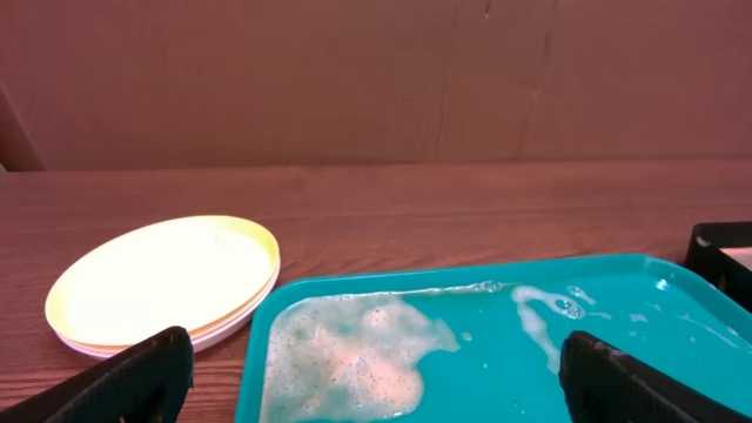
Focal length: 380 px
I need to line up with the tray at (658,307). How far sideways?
right 10.1in
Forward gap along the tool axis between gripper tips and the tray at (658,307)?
about 8.0in
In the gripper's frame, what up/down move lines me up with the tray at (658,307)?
down 6.2in
